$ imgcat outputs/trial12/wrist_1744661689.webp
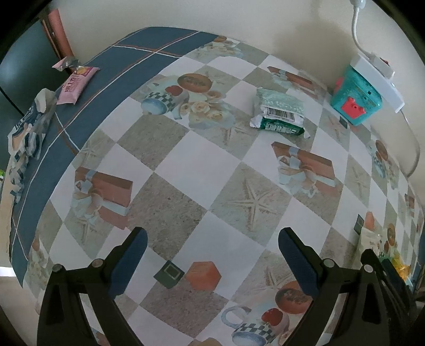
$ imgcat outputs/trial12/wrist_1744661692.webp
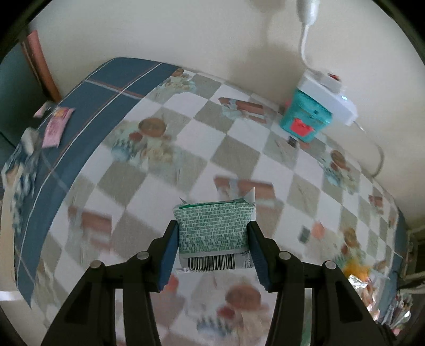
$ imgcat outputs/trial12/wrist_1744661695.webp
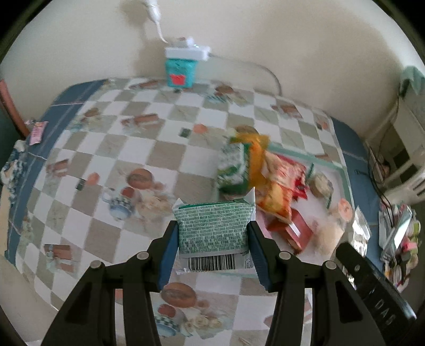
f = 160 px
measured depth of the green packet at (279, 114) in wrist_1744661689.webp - 15.8 centimeters
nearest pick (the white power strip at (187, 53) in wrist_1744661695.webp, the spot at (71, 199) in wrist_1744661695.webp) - The spot at (71, 199) in wrist_1744661695.webp
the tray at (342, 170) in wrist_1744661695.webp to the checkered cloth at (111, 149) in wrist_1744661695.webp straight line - 52.8 centimeters
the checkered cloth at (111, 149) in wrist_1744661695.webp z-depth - 29.3 centimeters
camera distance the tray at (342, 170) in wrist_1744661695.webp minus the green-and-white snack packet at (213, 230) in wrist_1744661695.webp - 18.7 centimeters
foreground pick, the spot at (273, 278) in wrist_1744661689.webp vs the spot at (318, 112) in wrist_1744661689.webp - The spot at (273, 278) in wrist_1744661689.webp
